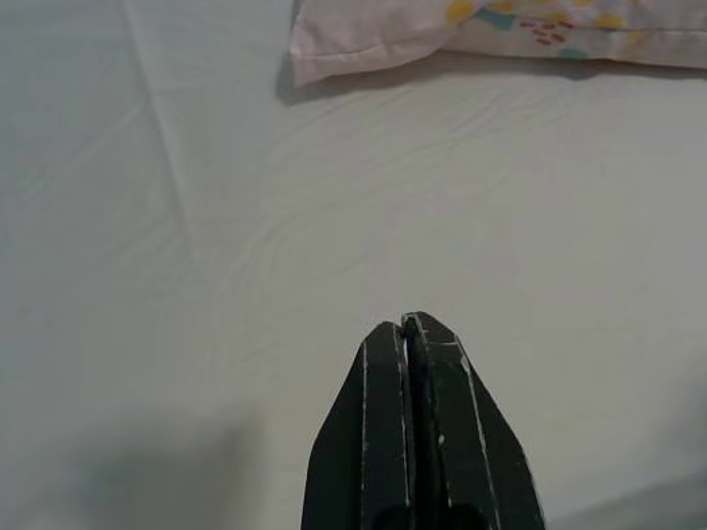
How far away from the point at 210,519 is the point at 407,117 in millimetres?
281

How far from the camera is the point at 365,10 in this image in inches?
13.29

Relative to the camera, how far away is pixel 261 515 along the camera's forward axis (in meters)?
0.30

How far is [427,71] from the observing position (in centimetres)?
38.6

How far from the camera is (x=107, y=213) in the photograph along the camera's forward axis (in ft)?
1.35

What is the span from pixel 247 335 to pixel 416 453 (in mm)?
277

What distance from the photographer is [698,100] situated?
34.1cm

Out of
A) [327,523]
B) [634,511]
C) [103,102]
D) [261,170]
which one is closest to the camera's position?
[327,523]

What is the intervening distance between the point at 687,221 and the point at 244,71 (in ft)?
1.09

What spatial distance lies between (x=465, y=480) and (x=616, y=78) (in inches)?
14.19

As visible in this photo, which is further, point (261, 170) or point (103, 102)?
point (103, 102)

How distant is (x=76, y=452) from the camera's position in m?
0.34

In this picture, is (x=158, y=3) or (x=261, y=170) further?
(x=158, y=3)

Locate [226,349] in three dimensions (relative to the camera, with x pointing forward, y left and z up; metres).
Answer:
(0.343, 0.079, -0.053)

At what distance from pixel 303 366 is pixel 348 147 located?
0.506 ft

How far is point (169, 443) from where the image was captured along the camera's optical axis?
0.33 m

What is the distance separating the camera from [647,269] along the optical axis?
314mm

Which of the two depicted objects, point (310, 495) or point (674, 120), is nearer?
point (310, 495)

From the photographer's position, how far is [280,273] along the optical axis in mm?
356

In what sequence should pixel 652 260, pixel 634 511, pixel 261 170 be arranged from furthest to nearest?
pixel 261 170
pixel 652 260
pixel 634 511

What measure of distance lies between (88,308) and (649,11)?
39.6 centimetres

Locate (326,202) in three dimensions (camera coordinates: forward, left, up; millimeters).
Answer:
(369, 18, 41)

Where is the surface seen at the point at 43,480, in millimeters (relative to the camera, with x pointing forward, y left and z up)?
(335, 190, -133)
